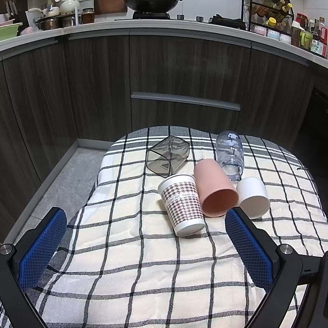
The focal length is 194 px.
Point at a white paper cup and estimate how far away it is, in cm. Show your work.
Position in the image: (181, 204)
Edges: (166, 211), (198, 198)
Span in pixels = sqrt((198 - 166)**2 + (211 - 198)**2) = 35 px
True span ~ 5.8 cm
Distance from the camera = focal length * true span / span in pixels = 194 * 5.8 / 35 = 32.1 cm
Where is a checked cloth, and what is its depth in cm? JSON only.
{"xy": [148, 270], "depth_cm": 26.1}
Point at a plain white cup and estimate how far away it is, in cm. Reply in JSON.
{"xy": [253, 197], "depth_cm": 30.2}
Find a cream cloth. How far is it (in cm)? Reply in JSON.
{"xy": [135, 279], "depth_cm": 24.7}
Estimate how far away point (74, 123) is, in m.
1.183
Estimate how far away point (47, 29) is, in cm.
110.9
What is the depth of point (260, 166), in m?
0.461
